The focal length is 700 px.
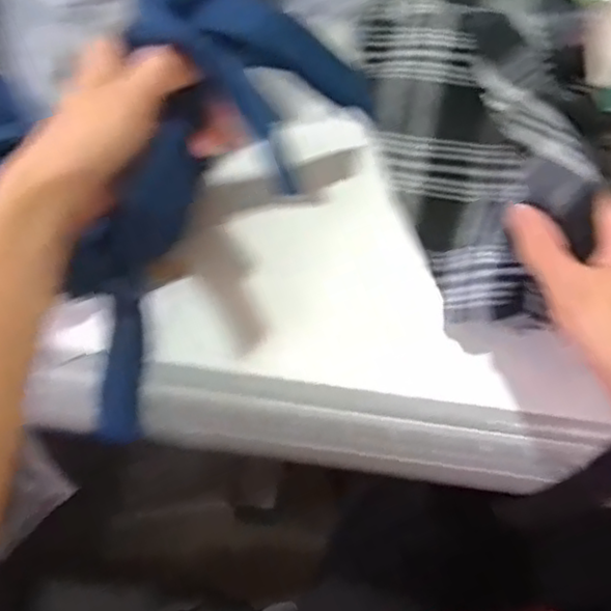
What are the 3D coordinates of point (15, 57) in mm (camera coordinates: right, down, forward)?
(-157, -134, 377)

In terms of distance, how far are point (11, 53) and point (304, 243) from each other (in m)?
0.191

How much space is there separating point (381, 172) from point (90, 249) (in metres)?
0.179

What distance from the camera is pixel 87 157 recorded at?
33.3 cm

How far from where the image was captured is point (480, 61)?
419 mm

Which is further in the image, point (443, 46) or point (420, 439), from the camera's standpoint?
point (443, 46)

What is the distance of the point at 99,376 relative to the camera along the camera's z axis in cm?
40.1

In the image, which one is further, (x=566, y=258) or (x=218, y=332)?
(x=218, y=332)

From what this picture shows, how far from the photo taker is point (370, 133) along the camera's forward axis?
435 millimetres

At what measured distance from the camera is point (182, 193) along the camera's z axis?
40.3 cm

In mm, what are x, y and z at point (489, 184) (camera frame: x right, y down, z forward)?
(109, -72, 408)

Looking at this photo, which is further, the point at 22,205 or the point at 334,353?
the point at 334,353

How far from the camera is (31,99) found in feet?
1.268

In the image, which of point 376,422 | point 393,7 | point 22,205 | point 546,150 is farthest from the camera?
point 393,7

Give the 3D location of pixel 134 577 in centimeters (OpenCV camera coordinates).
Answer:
(-24.1, 38.3, 100.8)

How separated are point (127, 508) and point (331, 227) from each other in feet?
2.443

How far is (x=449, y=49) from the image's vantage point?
43.3 cm

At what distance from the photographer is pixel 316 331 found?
0.416 metres

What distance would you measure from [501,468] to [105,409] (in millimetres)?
226

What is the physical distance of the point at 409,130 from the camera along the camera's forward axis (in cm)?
43.5

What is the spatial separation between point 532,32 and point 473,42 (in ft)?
0.118

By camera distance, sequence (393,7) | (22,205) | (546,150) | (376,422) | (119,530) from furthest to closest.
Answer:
(119,530)
(393,7)
(376,422)
(546,150)
(22,205)

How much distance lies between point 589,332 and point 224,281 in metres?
0.205
